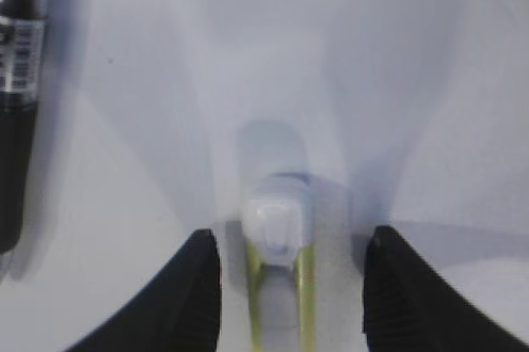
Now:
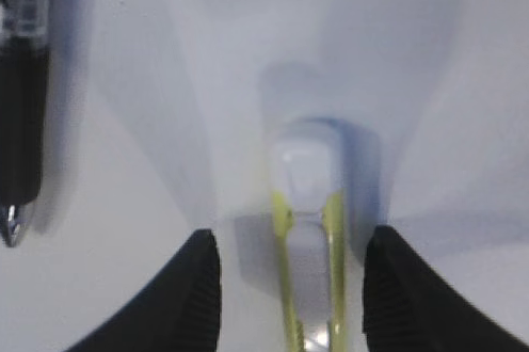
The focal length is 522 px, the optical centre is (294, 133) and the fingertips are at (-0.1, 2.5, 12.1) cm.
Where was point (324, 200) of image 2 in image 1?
[295, 253]
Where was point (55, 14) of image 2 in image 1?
[46, 69]
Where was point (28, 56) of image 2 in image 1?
[17, 110]
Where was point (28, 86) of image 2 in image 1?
[15, 139]
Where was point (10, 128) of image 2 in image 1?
out of view
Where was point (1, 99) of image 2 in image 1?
out of view
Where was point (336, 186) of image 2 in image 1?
[307, 239]
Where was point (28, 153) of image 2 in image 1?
[10, 202]
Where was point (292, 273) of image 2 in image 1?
[262, 323]
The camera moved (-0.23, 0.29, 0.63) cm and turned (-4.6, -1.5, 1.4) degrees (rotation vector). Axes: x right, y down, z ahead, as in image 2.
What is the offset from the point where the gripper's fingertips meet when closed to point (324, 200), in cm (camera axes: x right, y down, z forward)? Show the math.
Match in image 1: (295, 253)
Lens distortion: small
Corrected for the turn = (295, 253) rotated by (4.6, 1.5, -1.4) degrees = (311, 209)
Disparity in x = 311 - 324 = -13 px
Pixels from centre = 311 - 294 = 17 px
Depth = (focal length * move right - pixels from centre * move ahead) / disparity = (522 * (-0.23) - 17 * 0.63) / (-13) = (-120.06 - 10.71) / (-13) = -130.77 / (-13) = 10.1 cm
Right of the camera = (x - centre x) * depth / focal length = (324 - 294) * 10.1 / 522 = 0.6 cm
Down from the camera = (y - centre y) * depth / focal length = (200 - 133) * 10.1 / 522 = 1.3 cm
From the fingertips = (right, down, depth) - fingertips = (0.6, 1.3, 10.1) - (-0.1, 2.5, 12.1) = (0.7, -1.2, -2.0) cm
Is that point where the fingertips would close? no
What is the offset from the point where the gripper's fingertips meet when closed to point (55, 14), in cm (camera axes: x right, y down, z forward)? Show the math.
Match in image 1: (46, 69)
Lens distortion: small
Corrected for the turn = (46, 69) rotated by (4.6, 1.5, -1.4) degrees = (58, 33)
Disparity in y = 33 - 14 = 19 px
Pixels from centre = 33 - 133 = -100 px
Depth = (focal length * move down - pixels from centre * move ahead) / disparity = (522 * 0.29 - (-100) * 0.63) / 19 = (151.38 - (-63)) / 19 = 214.38 / 19 = 11.3 cm
Right of the camera = (x - centre x) * depth / focal length = (55 - 294) * 11.3 / 522 = -5.2 cm
Down from the camera = (y - centre y) * depth / focal length = (14 - 133) * 11.3 / 522 = -2.6 cm
From the fingertips = (right, down, depth) - fingertips = (-5.2, -2.6, 11.3) - (-0.1, 2.5, 12.1) = (-5.1, -5.1, -0.8) cm
Is that point where the fingertips would close? no
